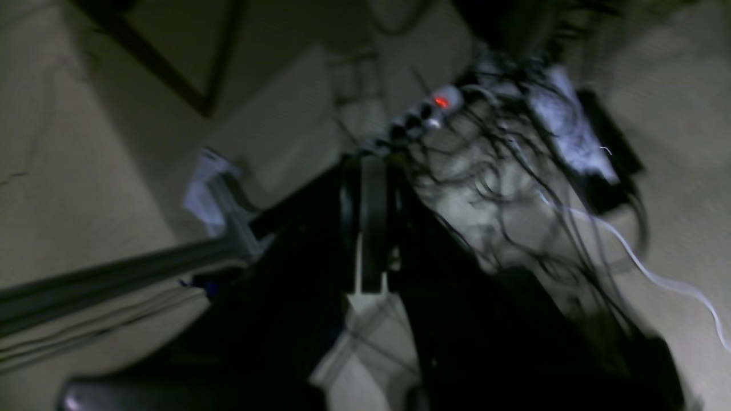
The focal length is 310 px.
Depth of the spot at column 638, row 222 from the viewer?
About 9.9 inches from the camera.
